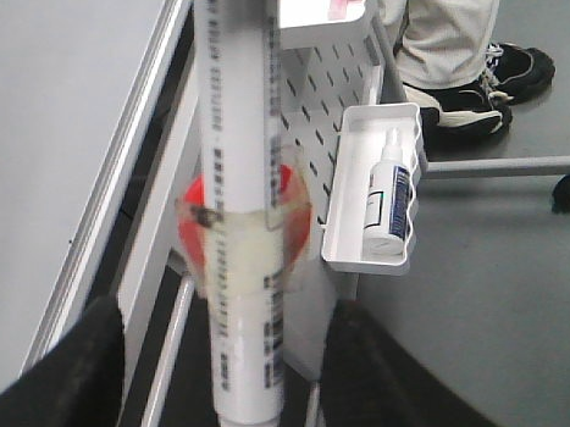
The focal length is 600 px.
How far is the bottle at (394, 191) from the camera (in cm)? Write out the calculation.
Real size ≈ 4.0 cm
Edge pixels: (369, 190), (409, 193)
Apparent size = √((409 − 369)² + (193 − 190)²) = 40 px
Distance = focal length × real size ÷ apparent size = 600 × 4.0 ÷ 40 = 60.0 cm
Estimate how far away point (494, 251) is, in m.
1.033
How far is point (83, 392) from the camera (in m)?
0.086
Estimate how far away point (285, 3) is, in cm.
54.1
